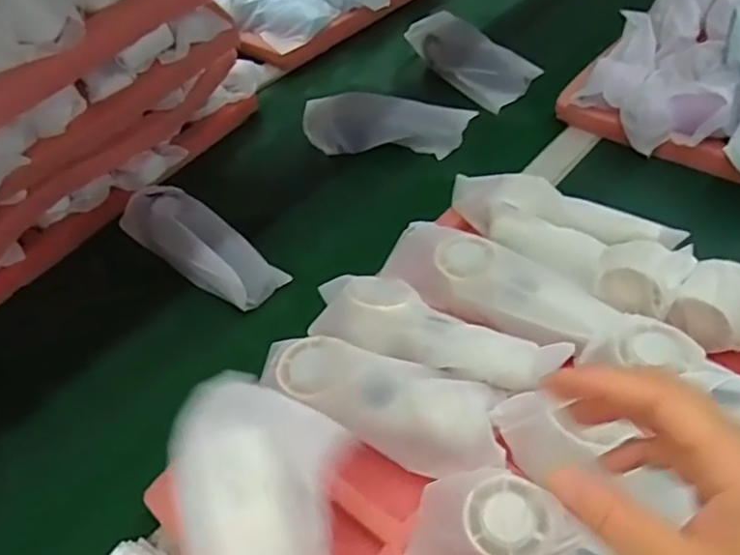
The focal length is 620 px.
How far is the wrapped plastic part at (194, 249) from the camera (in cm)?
62.6
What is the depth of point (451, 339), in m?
0.46
